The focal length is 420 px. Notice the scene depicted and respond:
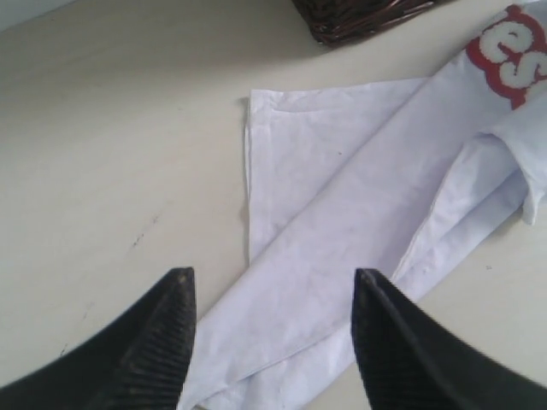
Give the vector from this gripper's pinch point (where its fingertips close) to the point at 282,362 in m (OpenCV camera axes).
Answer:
(0.007, 0.108, 0.216)

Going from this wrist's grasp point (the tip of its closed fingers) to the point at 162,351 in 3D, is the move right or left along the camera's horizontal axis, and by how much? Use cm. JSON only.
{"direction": "left", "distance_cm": 2.5}

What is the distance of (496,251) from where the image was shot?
36.1 centimetres

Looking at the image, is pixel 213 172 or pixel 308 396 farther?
pixel 213 172

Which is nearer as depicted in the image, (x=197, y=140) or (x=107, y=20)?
(x=197, y=140)

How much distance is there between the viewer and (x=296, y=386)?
0.33 meters

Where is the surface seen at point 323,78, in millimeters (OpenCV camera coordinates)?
(56, -117, 460)

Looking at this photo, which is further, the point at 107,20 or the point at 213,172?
the point at 107,20

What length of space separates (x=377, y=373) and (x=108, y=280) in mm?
349

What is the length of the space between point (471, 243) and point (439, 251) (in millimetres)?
28

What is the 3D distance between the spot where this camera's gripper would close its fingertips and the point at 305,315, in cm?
24.4

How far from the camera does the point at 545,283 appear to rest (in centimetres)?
34.5

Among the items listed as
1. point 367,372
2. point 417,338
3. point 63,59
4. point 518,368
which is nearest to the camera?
point 417,338

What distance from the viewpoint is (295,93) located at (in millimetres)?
456

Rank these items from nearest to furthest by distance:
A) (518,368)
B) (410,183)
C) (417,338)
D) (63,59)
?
(417,338) < (518,368) < (410,183) < (63,59)

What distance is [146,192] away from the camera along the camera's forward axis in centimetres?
42.9

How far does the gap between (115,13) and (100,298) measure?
14.21 inches

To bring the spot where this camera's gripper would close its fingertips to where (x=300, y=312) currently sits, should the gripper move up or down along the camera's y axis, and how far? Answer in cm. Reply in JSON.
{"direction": "down", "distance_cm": 7.4}

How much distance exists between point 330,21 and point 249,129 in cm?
14.0

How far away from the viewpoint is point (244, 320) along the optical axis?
0.35 m

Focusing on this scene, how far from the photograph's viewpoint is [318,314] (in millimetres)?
350

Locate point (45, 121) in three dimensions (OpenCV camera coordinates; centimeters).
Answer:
(-25.8, -7.3, 48.4)

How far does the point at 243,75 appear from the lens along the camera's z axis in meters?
0.48

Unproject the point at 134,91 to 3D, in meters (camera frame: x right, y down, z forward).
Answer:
(-0.158, -0.108, 0.486)

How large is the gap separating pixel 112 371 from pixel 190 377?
29.4 centimetres

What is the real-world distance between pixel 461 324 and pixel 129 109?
0.39 metres

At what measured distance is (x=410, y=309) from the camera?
3.65 inches
